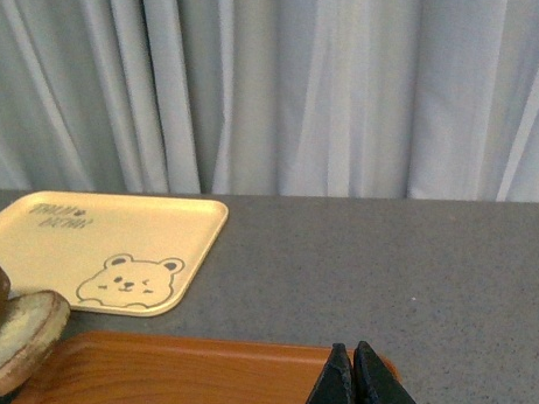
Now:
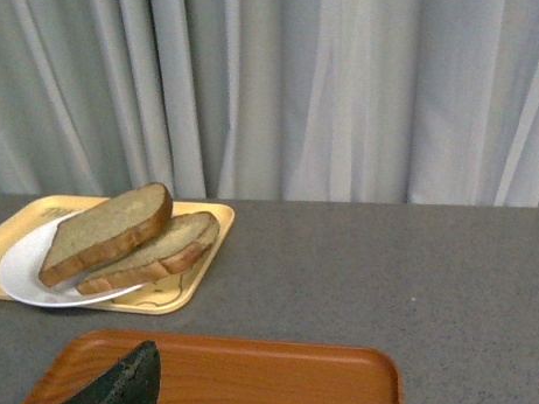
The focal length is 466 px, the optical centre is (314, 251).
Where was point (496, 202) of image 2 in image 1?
[498, 197]
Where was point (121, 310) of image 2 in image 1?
[111, 311]
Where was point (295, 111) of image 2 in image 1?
[292, 104]
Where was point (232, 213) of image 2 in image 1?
[226, 209]
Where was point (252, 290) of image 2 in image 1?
[247, 289]
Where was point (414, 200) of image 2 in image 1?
[415, 195]
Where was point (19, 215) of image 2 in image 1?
[8, 212]
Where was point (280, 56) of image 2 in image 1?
[276, 47]
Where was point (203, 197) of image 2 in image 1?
[197, 192]
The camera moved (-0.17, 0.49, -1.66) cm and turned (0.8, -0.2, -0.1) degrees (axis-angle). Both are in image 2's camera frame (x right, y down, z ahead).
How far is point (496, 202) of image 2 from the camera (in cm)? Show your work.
In image 1: (498, 197)
Lens distortion: small
Without the rotation = (498, 197) rotated by (-0.8, 0.2, 0.1) degrees = (500, 204)
Disparity in x = 500 - 496 = 4 px, too small to triangulate
Estimated depth ≈ 64.5 cm
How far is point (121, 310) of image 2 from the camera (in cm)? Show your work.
In image 1: (111, 311)
Lens distortion: small
Without the rotation = (111, 311) rotated by (-0.8, 0.2, 0.1) degrees = (112, 317)
Disparity in x = 112 - 121 = -9 px, too small to triangulate
Estimated depth ≈ 48.2 cm
